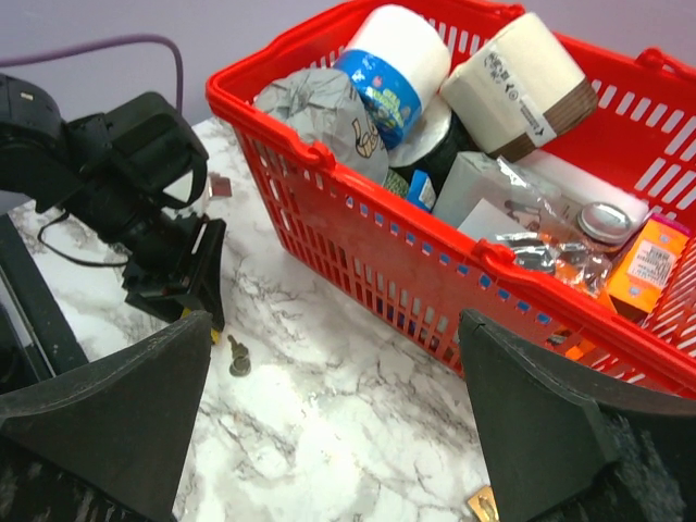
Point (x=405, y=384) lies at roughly 46.2 centimetres from the camera.
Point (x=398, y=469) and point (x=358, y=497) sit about 4.6 centimetres from each other.
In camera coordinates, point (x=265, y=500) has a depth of 39.5 centimetres.
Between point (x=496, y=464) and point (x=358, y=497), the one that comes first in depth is point (x=496, y=464).
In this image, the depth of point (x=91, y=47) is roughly 56.8 centimetres.
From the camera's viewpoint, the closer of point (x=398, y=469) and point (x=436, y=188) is point (x=398, y=469).
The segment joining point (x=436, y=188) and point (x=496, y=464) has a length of 39.7 centimetres.
